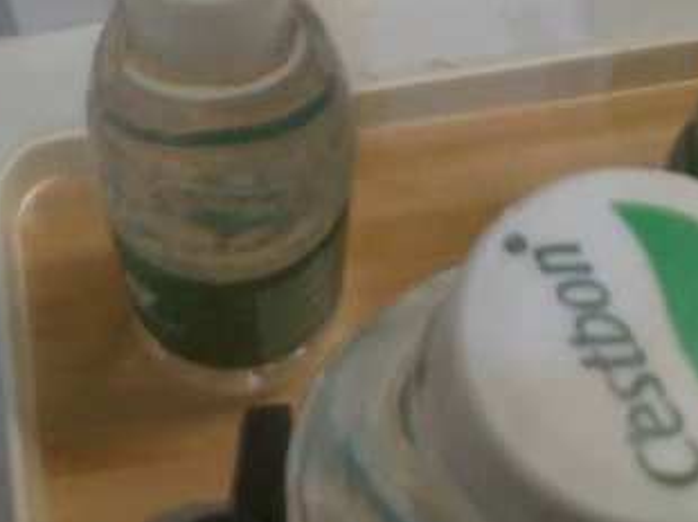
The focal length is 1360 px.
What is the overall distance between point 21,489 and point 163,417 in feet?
0.154

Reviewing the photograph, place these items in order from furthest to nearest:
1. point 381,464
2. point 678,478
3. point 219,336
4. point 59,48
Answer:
point 59,48 > point 219,336 > point 381,464 > point 678,478

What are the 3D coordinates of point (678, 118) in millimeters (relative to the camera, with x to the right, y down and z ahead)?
(103, -45, 441)

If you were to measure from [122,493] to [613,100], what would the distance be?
0.197 meters

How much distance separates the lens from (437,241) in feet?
1.369

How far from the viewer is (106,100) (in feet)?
0.873

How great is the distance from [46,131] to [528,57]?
6.03 inches

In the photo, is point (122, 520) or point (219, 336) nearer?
point (219, 336)

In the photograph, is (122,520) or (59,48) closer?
(122,520)

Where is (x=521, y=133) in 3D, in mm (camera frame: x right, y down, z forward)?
(54, -40, 434)

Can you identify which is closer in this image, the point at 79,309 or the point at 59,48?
the point at 79,309

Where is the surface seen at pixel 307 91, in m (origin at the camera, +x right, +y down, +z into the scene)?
(-0.008, -0.033, 0.266)

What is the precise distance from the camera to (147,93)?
25.3 cm

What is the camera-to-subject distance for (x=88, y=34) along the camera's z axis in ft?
1.454

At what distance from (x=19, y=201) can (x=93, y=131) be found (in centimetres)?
13.4

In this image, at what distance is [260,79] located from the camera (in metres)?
0.252

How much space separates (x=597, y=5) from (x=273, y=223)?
21.2 centimetres

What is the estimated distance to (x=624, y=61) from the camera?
0.433 meters

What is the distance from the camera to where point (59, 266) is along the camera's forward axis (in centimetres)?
40.5

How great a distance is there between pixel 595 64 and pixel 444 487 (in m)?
0.324

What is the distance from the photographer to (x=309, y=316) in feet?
1.138

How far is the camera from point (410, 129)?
43.3cm

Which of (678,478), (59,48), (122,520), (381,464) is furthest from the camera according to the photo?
(59,48)
